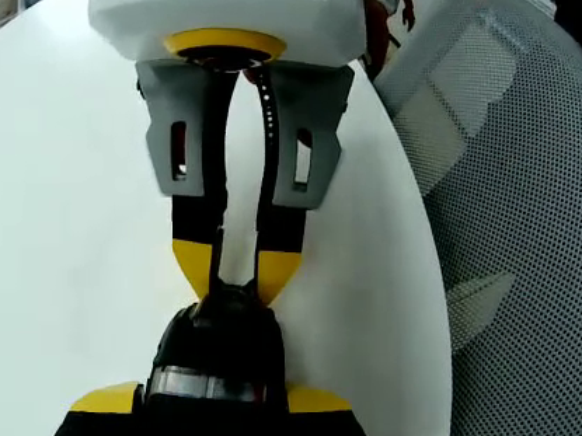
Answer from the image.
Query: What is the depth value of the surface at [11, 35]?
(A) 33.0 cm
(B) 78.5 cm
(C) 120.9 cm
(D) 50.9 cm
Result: (D) 50.9 cm
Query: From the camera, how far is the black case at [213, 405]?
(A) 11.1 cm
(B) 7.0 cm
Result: (B) 7.0 cm
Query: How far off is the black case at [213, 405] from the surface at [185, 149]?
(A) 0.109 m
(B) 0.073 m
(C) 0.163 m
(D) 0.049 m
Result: (A) 0.109 m
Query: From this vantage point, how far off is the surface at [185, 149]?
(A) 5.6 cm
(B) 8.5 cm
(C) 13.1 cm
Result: (C) 13.1 cm
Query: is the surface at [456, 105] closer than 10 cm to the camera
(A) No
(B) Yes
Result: (A) No
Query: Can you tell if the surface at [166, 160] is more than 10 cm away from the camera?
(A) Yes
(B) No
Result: (A) Yes
